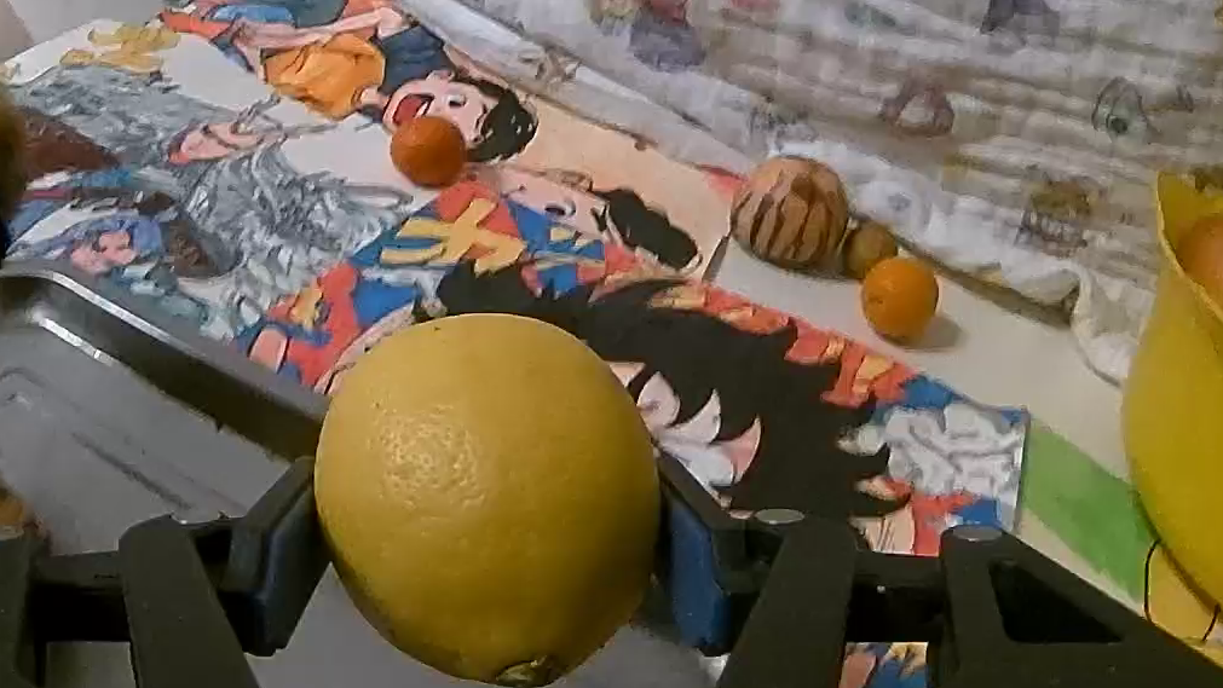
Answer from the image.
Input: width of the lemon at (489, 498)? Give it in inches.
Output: around 1.9 in
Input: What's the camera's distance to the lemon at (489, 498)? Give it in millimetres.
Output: around 110 mm
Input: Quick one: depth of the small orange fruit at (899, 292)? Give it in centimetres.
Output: around 34.7 cm
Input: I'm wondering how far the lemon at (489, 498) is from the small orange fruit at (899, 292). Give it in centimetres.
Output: around 29.0 cm
